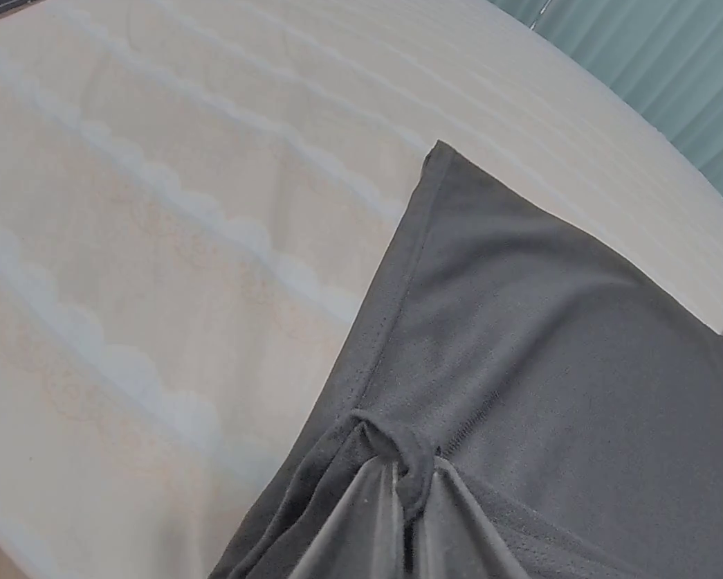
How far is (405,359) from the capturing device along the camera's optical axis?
0.519 feet

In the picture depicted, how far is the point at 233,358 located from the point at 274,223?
0.07 m

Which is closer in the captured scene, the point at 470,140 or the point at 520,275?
the point at 520,275

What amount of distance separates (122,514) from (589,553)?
187mm

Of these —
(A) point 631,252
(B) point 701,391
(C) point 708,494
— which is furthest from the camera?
(A) point 631,252

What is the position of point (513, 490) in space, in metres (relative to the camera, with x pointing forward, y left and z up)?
(0.130, -0.062, -0.085)

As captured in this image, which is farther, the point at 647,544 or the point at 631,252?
the point at 631,252

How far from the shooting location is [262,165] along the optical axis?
192mm

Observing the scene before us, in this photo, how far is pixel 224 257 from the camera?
15.6 cm

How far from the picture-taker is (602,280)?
23.3cm

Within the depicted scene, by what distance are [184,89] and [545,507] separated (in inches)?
12.15

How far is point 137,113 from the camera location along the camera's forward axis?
0.596ft

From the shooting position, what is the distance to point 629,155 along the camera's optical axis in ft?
1.66

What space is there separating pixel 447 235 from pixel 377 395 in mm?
109

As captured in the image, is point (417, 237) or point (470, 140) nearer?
point (417, 237)

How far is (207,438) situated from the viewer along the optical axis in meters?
0.12

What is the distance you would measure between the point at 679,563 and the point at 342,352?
0.23 meters

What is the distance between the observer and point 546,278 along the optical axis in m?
0.21

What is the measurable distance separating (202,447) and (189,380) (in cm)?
2.4

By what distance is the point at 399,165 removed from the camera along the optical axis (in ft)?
0.77

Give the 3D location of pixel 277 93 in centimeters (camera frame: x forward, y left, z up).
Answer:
(23.5, 6.3, 13.9)

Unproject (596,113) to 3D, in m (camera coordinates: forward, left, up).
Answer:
(0.579, -0.465, 0.359)

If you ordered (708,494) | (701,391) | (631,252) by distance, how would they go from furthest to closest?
(631,252)
(701,391)
(708,494)
